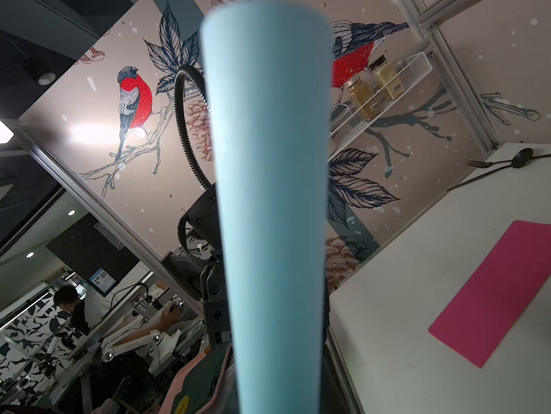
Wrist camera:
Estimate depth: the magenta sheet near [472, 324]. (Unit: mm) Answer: Looks like 461 mm.
